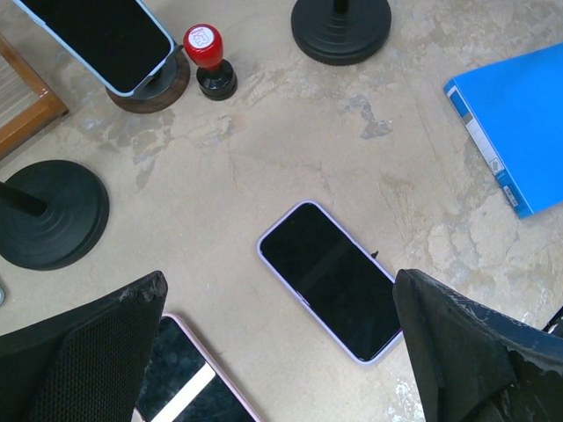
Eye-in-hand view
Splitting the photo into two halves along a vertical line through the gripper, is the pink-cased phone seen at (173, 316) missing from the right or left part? right
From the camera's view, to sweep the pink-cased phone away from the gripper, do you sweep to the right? no
